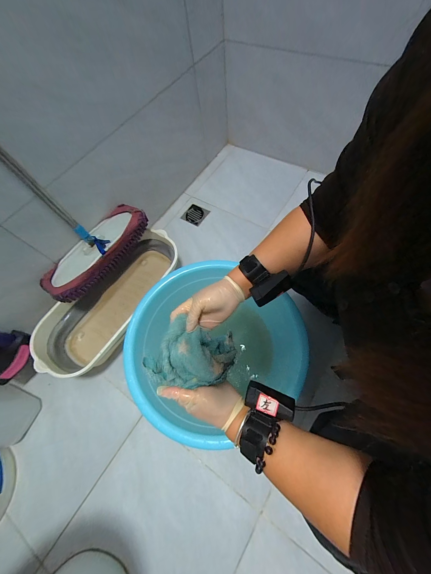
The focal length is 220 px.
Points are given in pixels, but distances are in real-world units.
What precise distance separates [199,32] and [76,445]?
1.242m

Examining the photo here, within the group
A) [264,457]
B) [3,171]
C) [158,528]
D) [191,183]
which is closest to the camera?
[264,457]

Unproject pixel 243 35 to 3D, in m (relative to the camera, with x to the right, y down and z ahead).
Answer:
(0.095, -0.854, 0.745)

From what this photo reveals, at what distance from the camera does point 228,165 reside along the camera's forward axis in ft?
3.481

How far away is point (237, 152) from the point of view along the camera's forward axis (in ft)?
3.534

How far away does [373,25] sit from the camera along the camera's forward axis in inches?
23.83

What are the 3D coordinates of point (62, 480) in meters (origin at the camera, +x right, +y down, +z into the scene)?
(-0.408, 0.516, 0.585)

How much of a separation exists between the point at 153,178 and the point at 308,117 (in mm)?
661

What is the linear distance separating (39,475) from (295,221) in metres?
0.902

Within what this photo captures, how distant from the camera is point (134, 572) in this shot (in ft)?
1.685

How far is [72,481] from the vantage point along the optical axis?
1.921ft

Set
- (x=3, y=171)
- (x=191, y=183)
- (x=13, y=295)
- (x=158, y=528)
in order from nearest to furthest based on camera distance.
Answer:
(x=3, y=171) → (x=158, y=528) → (x=13, y=295) → (x=191, y=183)

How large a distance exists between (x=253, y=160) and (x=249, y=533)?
1325 mm

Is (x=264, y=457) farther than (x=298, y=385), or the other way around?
(x=298, y=385)

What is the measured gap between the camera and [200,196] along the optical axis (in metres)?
1.007

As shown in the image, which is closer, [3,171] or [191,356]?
[191,356]

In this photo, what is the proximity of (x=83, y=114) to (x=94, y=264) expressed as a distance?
387 mm

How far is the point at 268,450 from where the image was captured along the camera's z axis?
0.950ft

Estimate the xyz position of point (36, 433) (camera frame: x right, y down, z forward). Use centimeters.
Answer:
(-53.6, 43.9, 65.9)

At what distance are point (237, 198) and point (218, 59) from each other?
46.4 cm

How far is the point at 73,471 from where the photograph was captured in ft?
1.951

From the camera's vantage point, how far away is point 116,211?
2.445ft

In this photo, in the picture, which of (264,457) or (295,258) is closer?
(264,457)
